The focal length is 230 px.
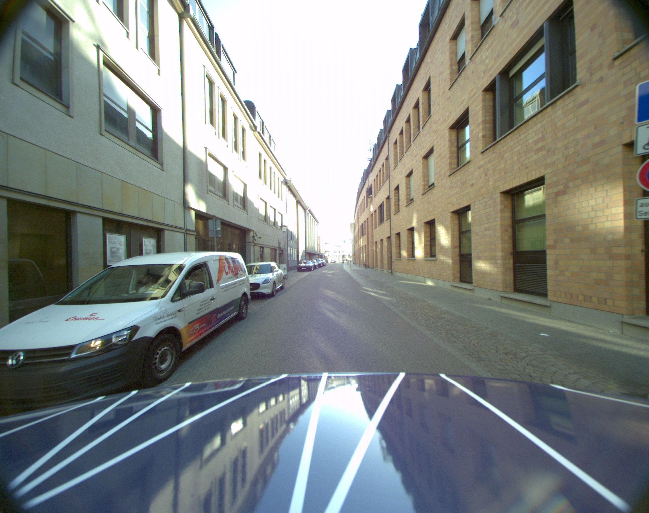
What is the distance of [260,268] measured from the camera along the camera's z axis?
10.2 metres

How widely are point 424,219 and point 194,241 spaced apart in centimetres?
1221

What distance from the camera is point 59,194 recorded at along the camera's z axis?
4.97 meters

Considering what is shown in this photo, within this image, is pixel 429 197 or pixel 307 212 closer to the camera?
pixel 429 197

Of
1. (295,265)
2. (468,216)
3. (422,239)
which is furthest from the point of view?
(295,265)

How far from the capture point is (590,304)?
473 cm

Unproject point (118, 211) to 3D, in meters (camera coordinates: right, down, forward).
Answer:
(-5.86, -1.33, 6.45)

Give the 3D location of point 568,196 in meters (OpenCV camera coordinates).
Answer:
(5.43, -1.40, 5.11)

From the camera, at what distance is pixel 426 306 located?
7888 millimetres

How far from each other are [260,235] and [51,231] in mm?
14673

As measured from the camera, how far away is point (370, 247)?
30886 mm

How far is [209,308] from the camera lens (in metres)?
4.24

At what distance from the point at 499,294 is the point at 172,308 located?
8780mm

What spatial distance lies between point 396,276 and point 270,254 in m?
11.9

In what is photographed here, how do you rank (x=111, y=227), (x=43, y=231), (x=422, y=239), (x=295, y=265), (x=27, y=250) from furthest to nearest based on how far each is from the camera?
(x=295, y=265) → (x=422, y=239) → (x=111, y=227) → (x=43, y=231) → (x=27, y=250)

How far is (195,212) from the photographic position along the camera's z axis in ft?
33.7

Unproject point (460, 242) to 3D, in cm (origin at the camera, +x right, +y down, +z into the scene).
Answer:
(597, -75, 1007)

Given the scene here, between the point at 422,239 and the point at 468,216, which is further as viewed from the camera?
the point at 422,239

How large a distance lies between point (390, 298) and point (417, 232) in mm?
6643

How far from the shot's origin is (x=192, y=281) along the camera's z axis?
14.8ft

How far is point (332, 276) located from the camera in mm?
19638

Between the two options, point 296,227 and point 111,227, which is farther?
point 296,227

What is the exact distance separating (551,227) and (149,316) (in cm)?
827
